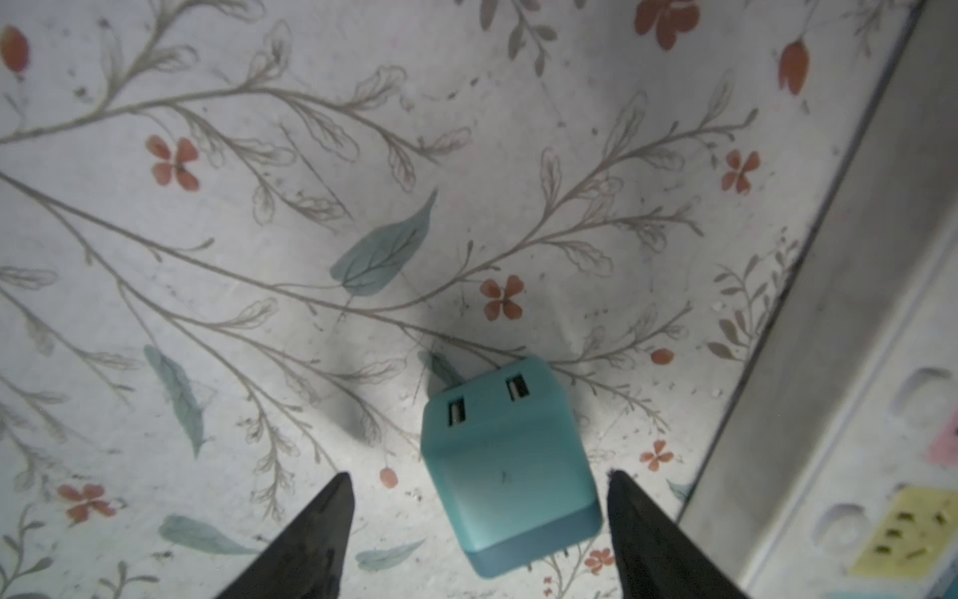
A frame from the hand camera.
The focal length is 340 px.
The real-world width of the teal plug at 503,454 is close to 0.039 metres.
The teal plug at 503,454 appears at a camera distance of 0.085 metres.
